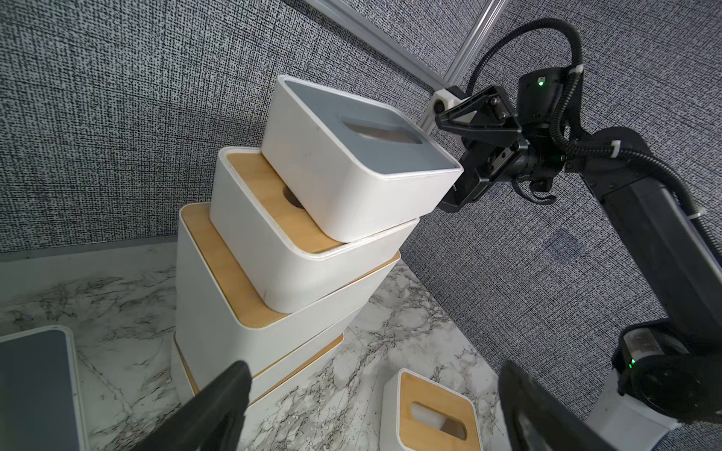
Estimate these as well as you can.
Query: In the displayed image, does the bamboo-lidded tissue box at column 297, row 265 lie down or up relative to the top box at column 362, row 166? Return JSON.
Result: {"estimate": "down"}
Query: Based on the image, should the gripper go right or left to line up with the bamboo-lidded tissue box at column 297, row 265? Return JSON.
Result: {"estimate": "left"}
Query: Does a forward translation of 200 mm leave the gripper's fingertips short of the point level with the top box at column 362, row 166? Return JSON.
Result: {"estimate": false}
